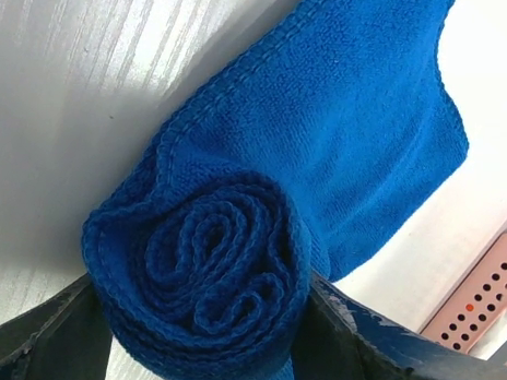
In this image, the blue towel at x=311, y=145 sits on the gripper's right.
